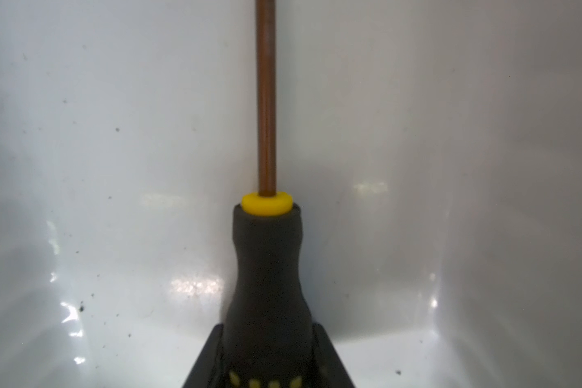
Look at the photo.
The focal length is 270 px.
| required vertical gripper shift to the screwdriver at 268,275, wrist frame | up 3.3cm |
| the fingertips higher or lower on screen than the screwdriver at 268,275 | lower |
